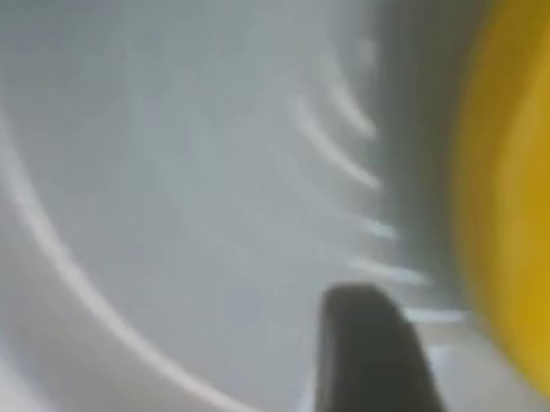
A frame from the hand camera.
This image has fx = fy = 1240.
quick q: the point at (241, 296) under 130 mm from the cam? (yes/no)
No

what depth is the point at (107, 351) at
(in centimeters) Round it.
21 cm

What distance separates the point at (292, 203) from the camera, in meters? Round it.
0.21 m

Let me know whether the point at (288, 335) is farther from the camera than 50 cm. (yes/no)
No

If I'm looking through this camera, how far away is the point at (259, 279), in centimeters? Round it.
21 cm

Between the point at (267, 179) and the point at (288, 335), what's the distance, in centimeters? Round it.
3 cm

